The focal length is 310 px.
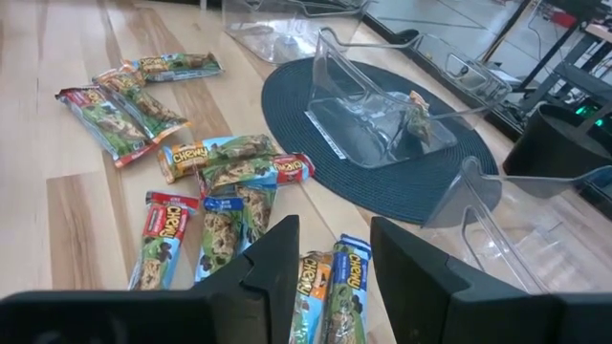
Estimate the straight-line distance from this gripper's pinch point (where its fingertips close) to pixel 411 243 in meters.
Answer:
0.032

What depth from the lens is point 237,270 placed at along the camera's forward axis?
0.217ft

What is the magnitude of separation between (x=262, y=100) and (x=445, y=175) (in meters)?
0.275

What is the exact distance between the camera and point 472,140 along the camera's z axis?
1.717 feet

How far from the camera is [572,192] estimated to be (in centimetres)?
49.7

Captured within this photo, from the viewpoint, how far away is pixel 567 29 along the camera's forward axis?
9.590ft

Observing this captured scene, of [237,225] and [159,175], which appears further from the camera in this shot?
[159,175]

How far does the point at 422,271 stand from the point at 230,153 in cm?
27.9

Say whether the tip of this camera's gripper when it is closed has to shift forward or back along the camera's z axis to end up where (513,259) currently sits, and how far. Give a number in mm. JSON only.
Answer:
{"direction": "forward", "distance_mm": 102}

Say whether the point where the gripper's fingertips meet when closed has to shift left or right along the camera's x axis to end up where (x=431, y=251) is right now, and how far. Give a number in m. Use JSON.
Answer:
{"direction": "right", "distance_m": 0.020}

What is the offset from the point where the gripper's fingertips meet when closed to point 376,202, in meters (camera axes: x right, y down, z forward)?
(0.069, 0.013, 0.247)

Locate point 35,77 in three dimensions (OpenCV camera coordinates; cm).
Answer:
(-30.6, -10.9, 34.8)

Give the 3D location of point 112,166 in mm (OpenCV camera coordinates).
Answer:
(-185, -7, 293)

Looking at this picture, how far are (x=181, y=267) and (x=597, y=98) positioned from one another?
3282 millimetres

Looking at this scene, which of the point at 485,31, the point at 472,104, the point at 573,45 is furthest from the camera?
the point at 485,31

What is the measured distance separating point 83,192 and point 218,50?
0.324 metres

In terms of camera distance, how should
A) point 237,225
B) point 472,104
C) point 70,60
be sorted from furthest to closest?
point 472,104 > point 70,60 > point 237,225

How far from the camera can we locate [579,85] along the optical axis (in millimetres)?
2521

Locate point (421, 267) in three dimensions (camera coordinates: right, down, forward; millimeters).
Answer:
(25, 20, 68)

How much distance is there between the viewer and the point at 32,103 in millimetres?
320

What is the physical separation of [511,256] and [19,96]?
18.86 inches

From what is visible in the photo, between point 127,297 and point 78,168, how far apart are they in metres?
0.310

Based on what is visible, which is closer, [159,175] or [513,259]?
[513,259]

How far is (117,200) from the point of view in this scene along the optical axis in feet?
0.886

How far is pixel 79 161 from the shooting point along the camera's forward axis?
0.286m

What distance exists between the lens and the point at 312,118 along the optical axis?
1.434 feet

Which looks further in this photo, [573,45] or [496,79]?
[573,45]
